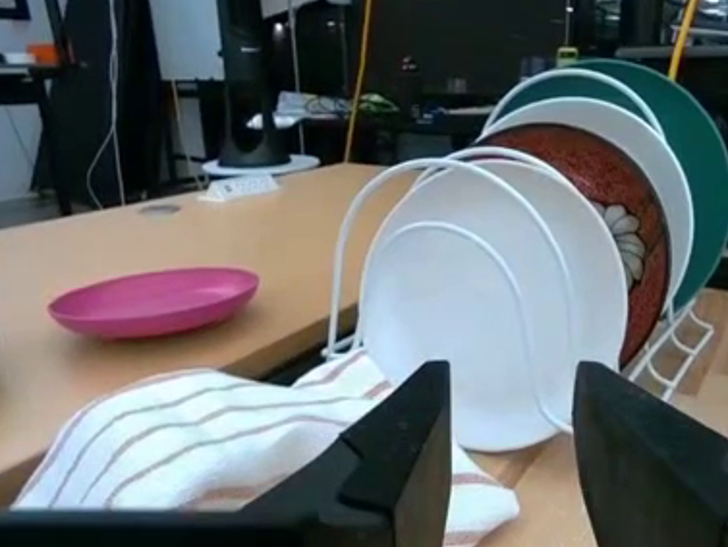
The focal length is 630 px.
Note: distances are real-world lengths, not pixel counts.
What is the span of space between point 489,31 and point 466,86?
0.235m

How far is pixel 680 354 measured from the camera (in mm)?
548

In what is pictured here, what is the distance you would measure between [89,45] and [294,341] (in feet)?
11.710

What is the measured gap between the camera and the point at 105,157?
3739mm

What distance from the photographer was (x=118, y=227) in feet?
3.753

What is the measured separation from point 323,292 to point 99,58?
341.0cm

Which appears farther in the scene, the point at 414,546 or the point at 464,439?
the point at 464,439

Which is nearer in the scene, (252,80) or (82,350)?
(82,350)

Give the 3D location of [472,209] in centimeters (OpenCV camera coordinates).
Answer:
(7.6, -4.4, 42.9)

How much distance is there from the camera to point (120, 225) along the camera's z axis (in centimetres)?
115.9

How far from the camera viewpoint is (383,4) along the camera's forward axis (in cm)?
264.4

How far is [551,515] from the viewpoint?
36.8 centimetres

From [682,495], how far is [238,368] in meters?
0.544

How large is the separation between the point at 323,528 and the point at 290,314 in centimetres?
65.2

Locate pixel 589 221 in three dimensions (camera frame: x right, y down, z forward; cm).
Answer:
(14.5, -3.4, 38.7)

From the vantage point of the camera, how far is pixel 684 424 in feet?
0.248

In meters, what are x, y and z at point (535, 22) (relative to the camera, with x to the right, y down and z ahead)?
(0.689, -1.005, 2.444)

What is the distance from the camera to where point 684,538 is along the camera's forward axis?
0.205 ft

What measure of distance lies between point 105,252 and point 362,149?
65.16 inches

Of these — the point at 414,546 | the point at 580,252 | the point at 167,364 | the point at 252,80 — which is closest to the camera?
the point at 414,546

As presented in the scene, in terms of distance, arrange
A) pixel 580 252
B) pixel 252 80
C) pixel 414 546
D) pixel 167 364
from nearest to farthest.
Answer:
1. pixel 414 546
2. pixel 580 252
3. pixel 167 364
4. pixel 252 80

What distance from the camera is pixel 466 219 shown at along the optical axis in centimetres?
43.6
